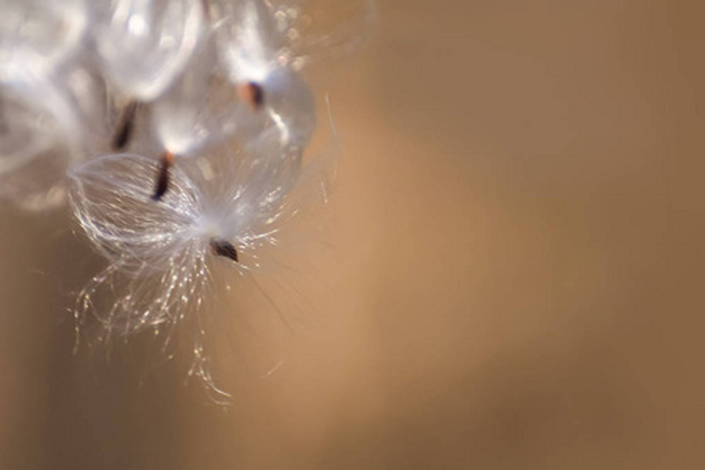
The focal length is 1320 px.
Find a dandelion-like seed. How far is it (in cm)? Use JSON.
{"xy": [184, 235], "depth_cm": 20.1}
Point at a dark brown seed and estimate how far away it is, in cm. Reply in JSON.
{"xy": [124, 126], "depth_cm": 16.5}
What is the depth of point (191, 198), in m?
0.194
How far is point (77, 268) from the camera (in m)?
0.256
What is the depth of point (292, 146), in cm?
18.3
